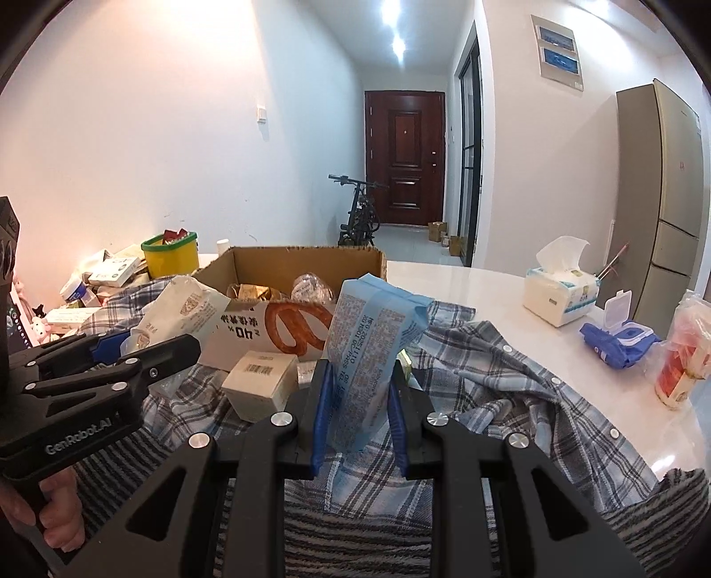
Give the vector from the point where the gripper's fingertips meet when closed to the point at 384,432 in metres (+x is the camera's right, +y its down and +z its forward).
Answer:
(0.023, 0.075, 0.074)

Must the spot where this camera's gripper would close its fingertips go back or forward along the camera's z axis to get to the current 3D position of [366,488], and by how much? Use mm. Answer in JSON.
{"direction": "forward", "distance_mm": 28}

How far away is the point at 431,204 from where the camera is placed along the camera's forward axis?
153.61 inches

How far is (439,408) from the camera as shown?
8.52 inches

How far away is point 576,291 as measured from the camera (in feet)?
1.01

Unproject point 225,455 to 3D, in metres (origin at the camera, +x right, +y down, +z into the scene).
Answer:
(-0.036, 0.045, 0.061)

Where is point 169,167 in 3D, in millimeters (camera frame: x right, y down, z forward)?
(-649, -455, 718)

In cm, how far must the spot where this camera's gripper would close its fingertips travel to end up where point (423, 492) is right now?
9.7

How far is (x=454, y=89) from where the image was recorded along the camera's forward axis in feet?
7.98

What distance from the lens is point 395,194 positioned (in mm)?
3959

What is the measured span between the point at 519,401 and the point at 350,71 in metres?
3.69

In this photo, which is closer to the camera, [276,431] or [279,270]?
[276,431]

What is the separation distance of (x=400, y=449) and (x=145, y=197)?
3.192 ft

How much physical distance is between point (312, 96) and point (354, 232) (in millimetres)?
1231

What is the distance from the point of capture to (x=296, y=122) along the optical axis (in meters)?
1.57

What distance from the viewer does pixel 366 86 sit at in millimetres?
3221

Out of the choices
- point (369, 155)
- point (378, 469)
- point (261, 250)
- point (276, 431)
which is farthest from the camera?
point (369, 155)

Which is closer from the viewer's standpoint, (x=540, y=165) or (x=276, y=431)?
(x=276, y=431)

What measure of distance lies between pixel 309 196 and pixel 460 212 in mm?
1835

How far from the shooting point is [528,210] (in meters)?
1.30

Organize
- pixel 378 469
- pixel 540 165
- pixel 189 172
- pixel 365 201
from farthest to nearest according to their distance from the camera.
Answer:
pixel 365 201 → pixel 540 165 → pixel 189 172 → pixel 378 469

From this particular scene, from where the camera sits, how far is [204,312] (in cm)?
14.2

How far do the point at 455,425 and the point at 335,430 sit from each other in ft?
0.19

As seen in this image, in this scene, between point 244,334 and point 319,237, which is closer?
point 244,334

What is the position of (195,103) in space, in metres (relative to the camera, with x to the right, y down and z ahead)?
(-0.620, -0.754, 0.726)

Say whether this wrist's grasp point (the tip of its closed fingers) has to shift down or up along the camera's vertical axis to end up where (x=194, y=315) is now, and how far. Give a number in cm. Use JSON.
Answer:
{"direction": "up", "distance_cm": 2.6}

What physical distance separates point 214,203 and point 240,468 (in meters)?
1.19
